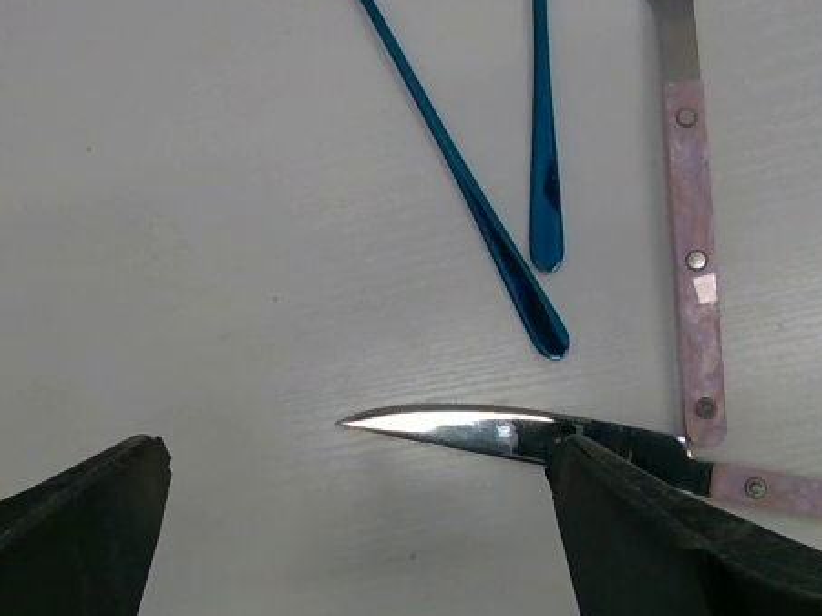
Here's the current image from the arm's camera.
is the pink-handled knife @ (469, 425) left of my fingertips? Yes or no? no
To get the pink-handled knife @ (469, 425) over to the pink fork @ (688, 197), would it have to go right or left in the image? right
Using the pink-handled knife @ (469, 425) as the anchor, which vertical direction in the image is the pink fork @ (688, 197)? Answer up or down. up
